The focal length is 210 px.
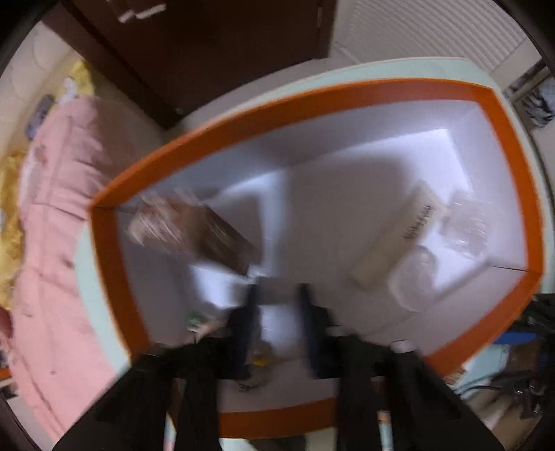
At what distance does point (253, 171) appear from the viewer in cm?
12.0

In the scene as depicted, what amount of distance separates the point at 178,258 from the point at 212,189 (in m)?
0.05

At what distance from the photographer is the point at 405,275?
120 mm

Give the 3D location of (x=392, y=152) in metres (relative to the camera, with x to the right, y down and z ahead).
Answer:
(0.080, -0.058, 0.125)

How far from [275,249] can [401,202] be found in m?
0.09

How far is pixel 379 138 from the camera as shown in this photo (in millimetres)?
123

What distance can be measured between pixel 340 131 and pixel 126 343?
0.15 metres

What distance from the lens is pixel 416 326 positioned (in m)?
0.12

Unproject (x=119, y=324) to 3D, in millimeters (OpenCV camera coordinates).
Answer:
(-71, 40, 71)

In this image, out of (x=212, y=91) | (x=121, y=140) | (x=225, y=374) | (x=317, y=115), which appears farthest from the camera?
(x=212, y=91)

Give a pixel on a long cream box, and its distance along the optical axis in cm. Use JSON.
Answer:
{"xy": [399, 236], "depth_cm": 11.8}

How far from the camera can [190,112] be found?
713 millimetres

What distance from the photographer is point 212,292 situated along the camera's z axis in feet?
0.43

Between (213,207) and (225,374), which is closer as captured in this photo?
(225,374)

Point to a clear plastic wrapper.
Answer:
(465,222)

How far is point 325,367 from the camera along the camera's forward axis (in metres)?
0.07

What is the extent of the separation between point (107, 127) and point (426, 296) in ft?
1.93

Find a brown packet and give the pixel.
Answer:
(208,232)

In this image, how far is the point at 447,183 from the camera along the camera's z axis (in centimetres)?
11.9

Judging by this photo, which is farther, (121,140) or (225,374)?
(121,140)
